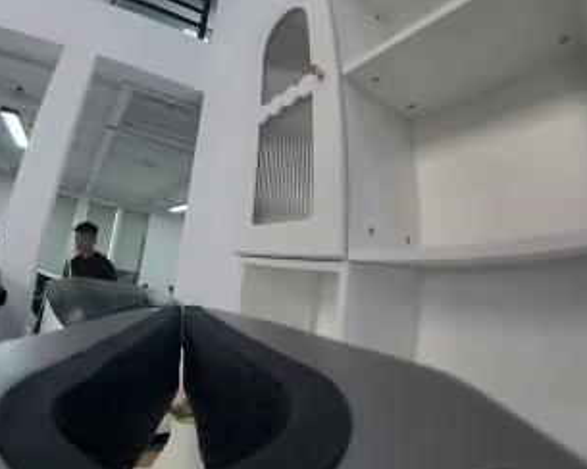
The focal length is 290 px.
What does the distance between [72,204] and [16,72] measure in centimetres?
430.8

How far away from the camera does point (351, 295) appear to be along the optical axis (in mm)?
458

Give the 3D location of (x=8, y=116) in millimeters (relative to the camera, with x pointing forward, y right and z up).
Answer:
(1725, -2676, 1045)

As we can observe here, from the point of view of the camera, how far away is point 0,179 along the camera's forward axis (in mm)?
3939

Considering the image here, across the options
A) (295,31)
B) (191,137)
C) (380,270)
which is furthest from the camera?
(191,137)

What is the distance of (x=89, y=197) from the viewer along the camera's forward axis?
17.110 ft

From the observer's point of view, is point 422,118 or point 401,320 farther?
point 422,118

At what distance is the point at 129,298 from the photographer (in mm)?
844

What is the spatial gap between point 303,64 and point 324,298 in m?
0.573

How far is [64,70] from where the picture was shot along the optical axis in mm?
1125

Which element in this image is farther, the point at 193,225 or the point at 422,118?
the point at 193,225

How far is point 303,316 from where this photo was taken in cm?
77.7

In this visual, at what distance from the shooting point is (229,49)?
5.007 ft

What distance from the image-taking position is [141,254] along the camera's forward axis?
20.455 ft

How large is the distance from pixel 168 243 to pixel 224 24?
5911 millimetres

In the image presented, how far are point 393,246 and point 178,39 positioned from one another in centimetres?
198.4

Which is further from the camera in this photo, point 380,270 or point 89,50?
point 89,50

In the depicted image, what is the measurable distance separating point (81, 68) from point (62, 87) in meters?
0.182

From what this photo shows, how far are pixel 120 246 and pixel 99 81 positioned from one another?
506.5 centimetres

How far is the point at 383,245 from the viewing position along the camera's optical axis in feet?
1.738

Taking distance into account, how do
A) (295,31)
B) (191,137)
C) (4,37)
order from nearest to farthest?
(295,31), (4,37), (191,137)

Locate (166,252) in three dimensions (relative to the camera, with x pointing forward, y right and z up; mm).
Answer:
(6656, -2984, -537)

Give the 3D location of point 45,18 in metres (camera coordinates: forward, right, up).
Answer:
(0.991, -1.424, 1.297)
